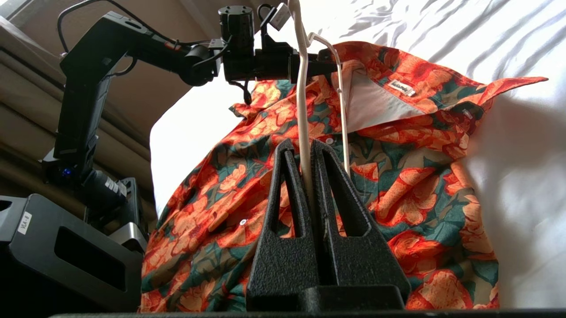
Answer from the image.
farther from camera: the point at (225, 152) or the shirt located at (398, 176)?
point at (225, 152)
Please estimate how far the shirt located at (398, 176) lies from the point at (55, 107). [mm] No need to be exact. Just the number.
1479
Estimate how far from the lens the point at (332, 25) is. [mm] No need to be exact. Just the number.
733
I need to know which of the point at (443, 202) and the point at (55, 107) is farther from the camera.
point at (55, 107)
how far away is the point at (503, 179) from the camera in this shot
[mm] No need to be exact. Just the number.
309
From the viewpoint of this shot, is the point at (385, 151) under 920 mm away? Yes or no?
yes
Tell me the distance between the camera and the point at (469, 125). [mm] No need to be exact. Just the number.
328
